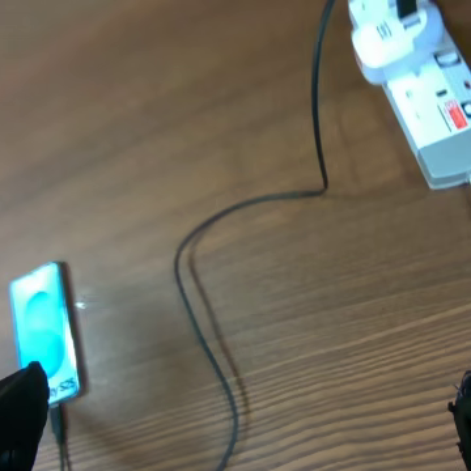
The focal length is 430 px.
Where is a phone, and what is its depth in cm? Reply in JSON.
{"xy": [45, 344], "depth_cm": 43.4}
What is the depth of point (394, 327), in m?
0.332
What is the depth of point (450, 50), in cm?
36.5
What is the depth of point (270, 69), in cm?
45.0
